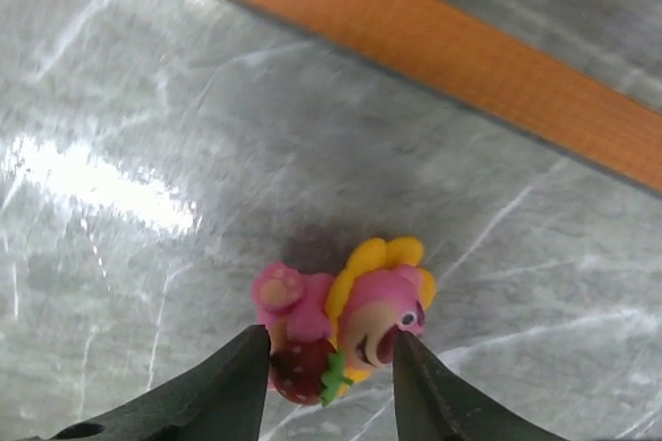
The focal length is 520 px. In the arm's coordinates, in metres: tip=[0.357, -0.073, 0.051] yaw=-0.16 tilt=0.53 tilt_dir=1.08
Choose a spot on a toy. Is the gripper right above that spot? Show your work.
Toy: pixel (333, 326)
Spot straight below the gripper: (329, 334)
Gap right in the picture ≈ 0.002 m
Gap up in the picture ≈ 0.000 m
Picture right, in the arm's axes = (cos(yaw), sin(yaw)) = (cos(-0.16), sin(-0.16)) = (0.987, -0.159)
Picture up, in the arm's axes = (-sin(yaw), cos(yaw)) = (0.159, 0.987)
Move = gap right * picture right + gap up * picture up = 0.002 * (0.987, -0.159) + 0.000 * (0.159, 0.987) = (0.002, 0.000) m
New position = tip + move = (0.357, -0.073) + (0.002, 0.000) = (0.359, -0.073) m
Distance to move = sqrt(0.002^2 + 0.000^2) = 0.002 m
Lined up (within 0.02 m)? 0.002 < 0.02, so yes
